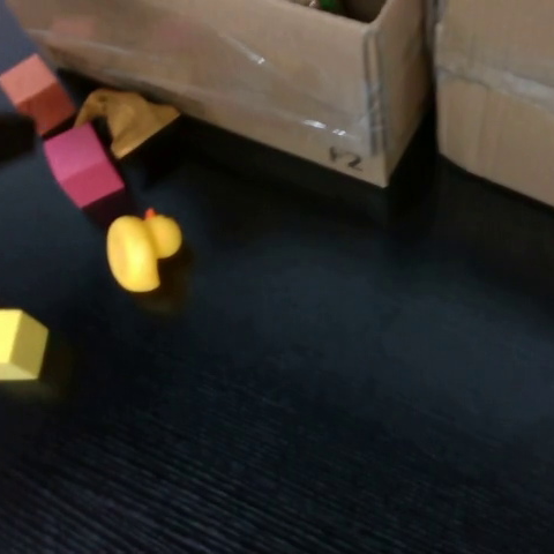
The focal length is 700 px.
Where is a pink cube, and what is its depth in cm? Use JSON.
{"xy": [81, 166], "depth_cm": 49.8}
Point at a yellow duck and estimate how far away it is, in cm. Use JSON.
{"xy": [137, 242], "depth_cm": 44.9}
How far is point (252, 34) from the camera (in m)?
0.398
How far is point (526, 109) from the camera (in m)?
0.388
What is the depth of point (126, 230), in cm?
45.1
